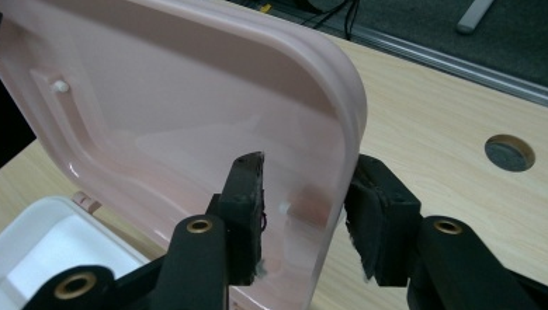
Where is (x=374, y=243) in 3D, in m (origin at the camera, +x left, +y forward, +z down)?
(-0.026, 0.079, 0.023)

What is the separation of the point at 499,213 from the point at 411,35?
50.56 inches

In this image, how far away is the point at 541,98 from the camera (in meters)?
1.080

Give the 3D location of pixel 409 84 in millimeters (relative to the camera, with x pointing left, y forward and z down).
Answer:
(-178, 397, -92)

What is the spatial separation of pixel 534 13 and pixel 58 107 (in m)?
1.818

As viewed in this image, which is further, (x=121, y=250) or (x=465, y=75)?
(x=465, y=75)

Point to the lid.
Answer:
[163, 110]

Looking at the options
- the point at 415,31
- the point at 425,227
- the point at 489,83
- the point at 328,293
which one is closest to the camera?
the point at 425,227

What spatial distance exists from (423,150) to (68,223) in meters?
0.426

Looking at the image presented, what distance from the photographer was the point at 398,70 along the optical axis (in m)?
0.413

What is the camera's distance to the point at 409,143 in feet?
1.161

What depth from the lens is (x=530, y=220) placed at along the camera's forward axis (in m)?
0.292

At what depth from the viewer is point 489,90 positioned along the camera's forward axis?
14.74 inches

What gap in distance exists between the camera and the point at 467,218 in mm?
302

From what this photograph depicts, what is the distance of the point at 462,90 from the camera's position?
14.98 inches

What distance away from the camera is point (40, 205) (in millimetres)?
355

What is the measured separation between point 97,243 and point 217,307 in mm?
356

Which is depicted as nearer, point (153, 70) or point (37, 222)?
point (153, 70)
